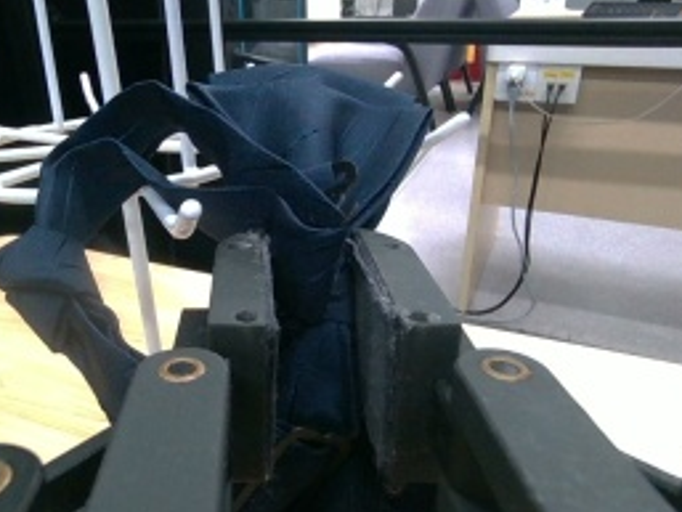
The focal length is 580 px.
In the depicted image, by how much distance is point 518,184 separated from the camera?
1.423 m

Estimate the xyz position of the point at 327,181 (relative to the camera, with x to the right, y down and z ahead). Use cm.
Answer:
(-0.3, -1.6, 12.3)

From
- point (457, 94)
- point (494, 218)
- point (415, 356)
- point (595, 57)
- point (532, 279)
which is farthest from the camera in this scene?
point (457, 94)

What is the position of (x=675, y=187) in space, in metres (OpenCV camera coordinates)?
(0.705, -0.148, 1.331)

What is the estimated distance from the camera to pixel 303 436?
96 millimetres

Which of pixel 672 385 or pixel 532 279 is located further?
pixel 532 279

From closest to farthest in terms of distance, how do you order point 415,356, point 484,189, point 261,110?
point 415,356 < point 261,110 < point 484,189

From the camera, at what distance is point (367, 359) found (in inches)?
3.64

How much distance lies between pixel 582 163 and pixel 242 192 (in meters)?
1.381

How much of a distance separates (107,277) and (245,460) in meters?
0.469

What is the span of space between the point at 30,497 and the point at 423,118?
4.39 inches

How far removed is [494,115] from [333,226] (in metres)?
1.348

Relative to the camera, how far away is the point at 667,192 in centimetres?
134.2

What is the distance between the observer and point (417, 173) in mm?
2633

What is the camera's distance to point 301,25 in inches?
42.22

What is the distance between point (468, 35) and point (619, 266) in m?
1.140

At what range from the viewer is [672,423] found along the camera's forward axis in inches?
14.32

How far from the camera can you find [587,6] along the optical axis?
1569 mm

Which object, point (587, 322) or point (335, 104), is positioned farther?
point (587, 322)

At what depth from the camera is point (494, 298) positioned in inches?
66.31

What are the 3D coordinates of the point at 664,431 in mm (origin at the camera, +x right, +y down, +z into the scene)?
(183, 100, 358)

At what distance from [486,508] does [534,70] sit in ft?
4.462

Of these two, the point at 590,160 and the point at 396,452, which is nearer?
the point at 396,452
